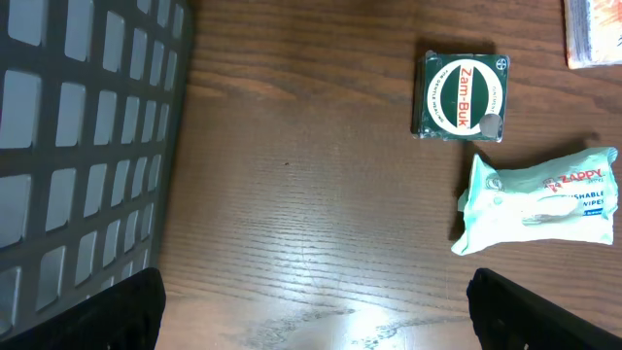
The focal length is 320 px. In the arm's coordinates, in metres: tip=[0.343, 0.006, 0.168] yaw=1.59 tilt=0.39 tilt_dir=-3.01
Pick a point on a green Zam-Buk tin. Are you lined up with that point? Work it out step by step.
Green Zam-Buk tin: at (461, 84)
Spot straight below the gripper: (320, 200)
Error right in the image ≈ 0.102 m
Error up in the image ≈ 0.093 m
Image right, in the arm's axes = (cos(yaw), sin(yaw)) = (cos(1.59), sin(1.59)) = (-0.019, 1.000)
Image up, in the arm's axes = (-sin(yaw), cos(yaw)) = (-1.000, -0.019)
Move = error right × image right + error up × image up = 0.102 × (-0.019, 1.000) + 0.093 × (-1.000, -0.019) = (-0.095, 0.100) m
Target = tip + move = (0.343, 0.006) + (-0.095, 0.100) = (0.248, 0.106) m
Length of the move = √((-0.095)² + 0.100²) = 0.138 m
Lined up (within 0.02 m)? 0.138 ≥ 0.02, so no
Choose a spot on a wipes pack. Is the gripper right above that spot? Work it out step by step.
Wipes pack: at (549, 200)
Spot straight below the gripper: (320, 200)
Error right in the image ≈ 0.164 m
Error up in the image ≈ 0.010 m
Image right, in the arm's axes = (cos(yaw), sin(yaw)) = (cos(1.59), sin(1.59)) = (-0.019, 1.000)
Image up, in the arm's axes = (-sin(yaw), cos(yaw)) = (-1.000, -0.019)
Move = error right × image right + error up × image up = 0.164 × (-0.019, 1.000) + 0.010 × (-1.000, -0.019) = (-0.013, 0.164) m
Target = tip + move = (0.343, 0.006) + (-0.013, 0.164) = (0.330, 0.170) m
Length of the move = √((-0.013)² + 0.164²) = 0.165 m
Lined up (within 0.02 m)? 0.165 ≥ 0.02, so no
